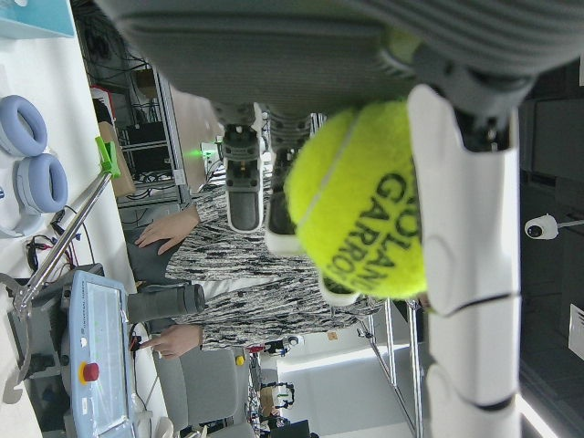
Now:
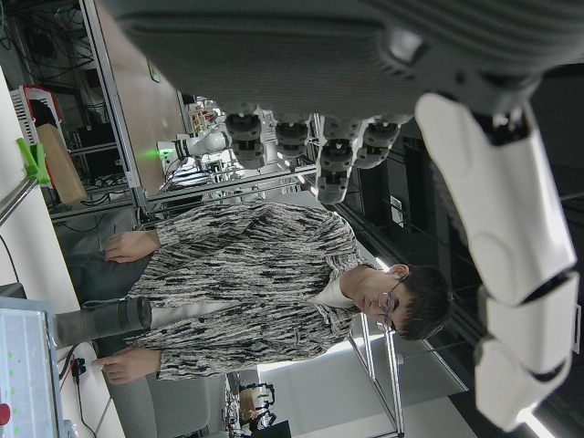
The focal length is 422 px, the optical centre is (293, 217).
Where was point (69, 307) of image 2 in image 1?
[129, 289]
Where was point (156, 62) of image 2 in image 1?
on the gripper
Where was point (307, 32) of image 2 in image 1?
on the gripper
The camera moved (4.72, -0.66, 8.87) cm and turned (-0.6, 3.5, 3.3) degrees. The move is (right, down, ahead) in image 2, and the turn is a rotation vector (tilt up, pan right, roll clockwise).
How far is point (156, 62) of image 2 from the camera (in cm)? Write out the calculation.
Match in image 1: it moves with the camera, so can't triangulate
Depth ≈ 8.9 cm
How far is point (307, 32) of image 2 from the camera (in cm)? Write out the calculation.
Match in image 1: it moves with the camera, so can't triangulate
Depth ≈ 7.3 cm
